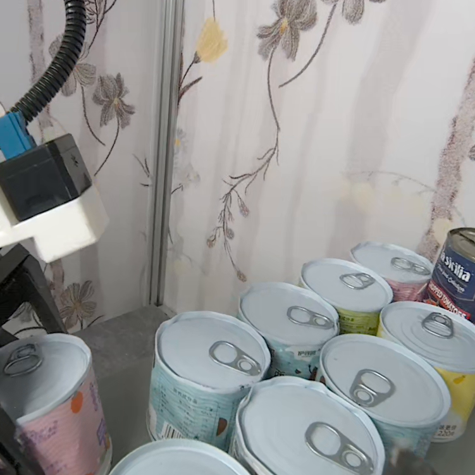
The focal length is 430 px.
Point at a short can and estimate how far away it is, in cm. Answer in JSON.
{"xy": [213, 356], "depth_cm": 26.8}
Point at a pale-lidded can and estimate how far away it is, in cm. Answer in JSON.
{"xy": [306, 441], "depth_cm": 21.7}
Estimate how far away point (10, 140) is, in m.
0.168
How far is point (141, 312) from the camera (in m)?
1.011
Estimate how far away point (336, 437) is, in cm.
22.2
